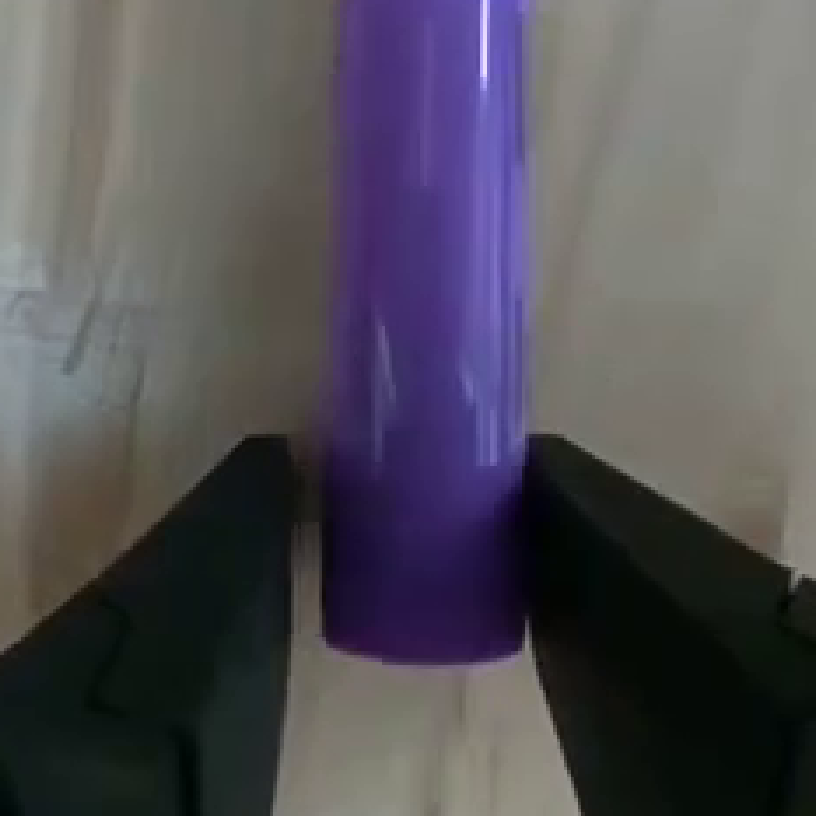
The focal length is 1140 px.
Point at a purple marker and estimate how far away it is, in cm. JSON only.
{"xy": [432, 159], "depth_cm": 9.7}
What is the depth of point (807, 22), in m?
0.113
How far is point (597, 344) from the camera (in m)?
0.112
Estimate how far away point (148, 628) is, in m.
0.068
